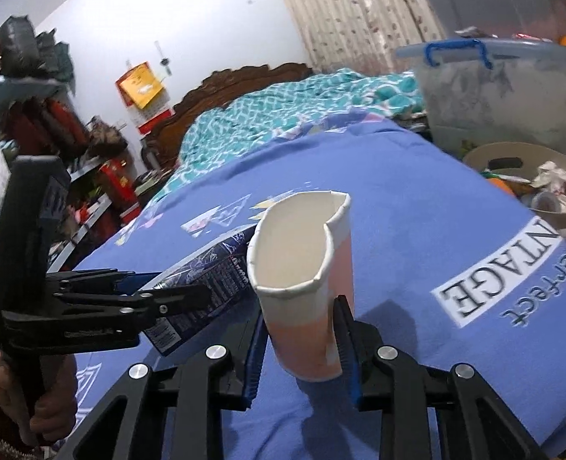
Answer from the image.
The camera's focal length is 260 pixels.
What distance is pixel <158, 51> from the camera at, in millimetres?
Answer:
Around 1839 millimetres.
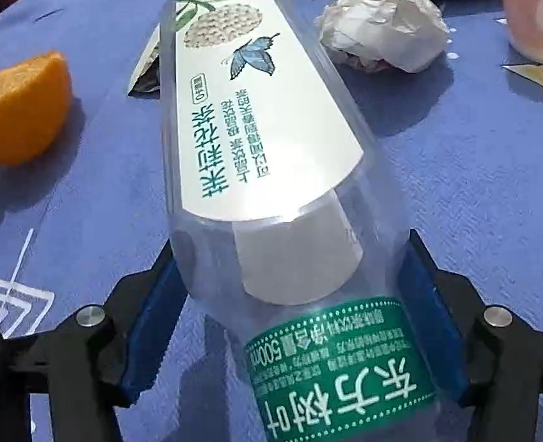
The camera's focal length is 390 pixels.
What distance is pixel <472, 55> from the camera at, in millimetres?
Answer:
Around 174 millimetres.
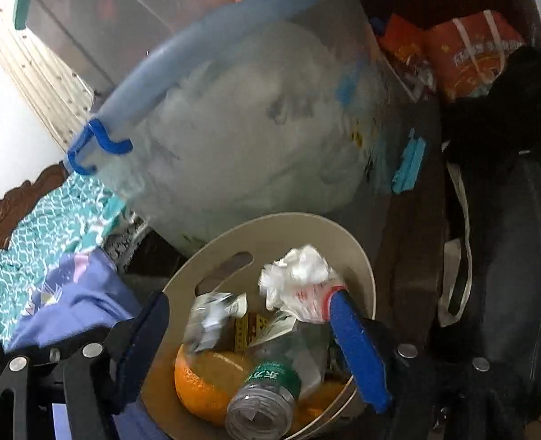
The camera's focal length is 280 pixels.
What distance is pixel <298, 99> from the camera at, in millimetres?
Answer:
Around 222 millimetres.
